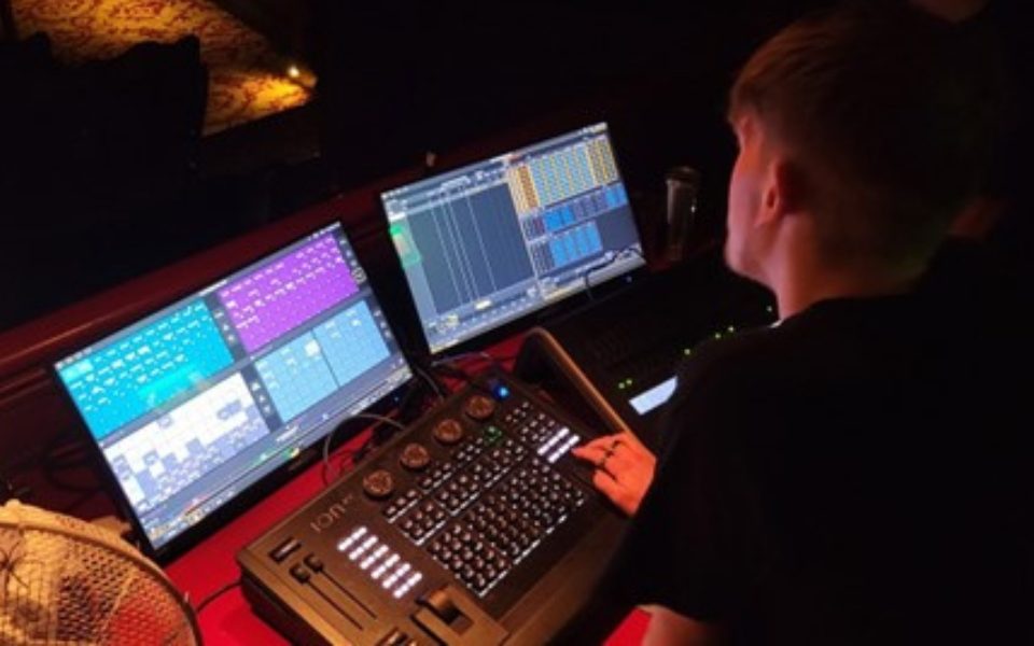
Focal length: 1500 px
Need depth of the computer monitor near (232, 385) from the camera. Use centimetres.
about 182.3 cm
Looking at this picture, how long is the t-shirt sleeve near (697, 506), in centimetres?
about 25.1 cm
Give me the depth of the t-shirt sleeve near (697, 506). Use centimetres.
about 152.7 cm
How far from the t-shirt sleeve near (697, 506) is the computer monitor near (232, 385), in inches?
about 24.3 in
